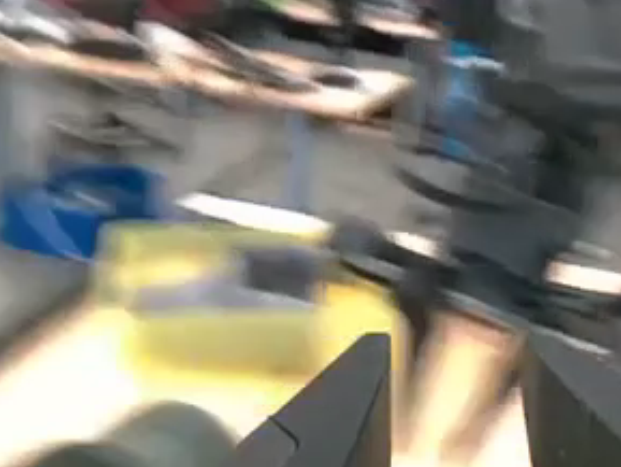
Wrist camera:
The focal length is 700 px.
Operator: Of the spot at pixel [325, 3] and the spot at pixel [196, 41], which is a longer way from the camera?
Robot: Measured from the camera, the farther of the spot at pixel [325, 3] and the spot at pixel [196, 41] is the spot at pixel [325, 3].
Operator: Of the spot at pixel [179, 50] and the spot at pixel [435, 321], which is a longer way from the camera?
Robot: Measured from the camera, the farther of the spot at pixel [179, 50] and the spot at pixel [435, 321] is the spot at pixel [179, 50].
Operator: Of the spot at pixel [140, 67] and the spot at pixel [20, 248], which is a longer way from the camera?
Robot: Measured from the camera, the farther of the spot at pixel [140, 67] and the spot at pixel [20, 248] is the spot at pixel [20, 248].
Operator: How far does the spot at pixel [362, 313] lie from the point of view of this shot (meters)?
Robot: The camera's distance to the spot at pixel [362, 313] comes out to 0.62 m.
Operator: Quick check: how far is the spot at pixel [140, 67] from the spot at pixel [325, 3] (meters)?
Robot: In the real scene, the spot at pixel [140, 67] and the spot at pixel [325, 3] are separated by 2.74 m, point to point.
